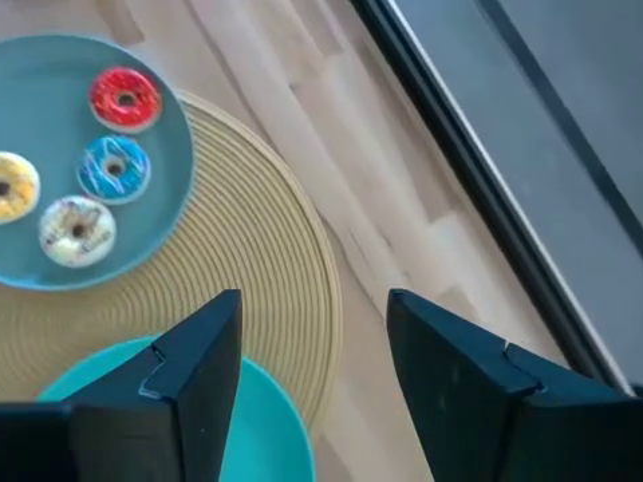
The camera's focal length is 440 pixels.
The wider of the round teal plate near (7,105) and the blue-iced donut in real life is the round teal plate.
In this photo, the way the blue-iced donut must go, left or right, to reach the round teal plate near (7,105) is left.
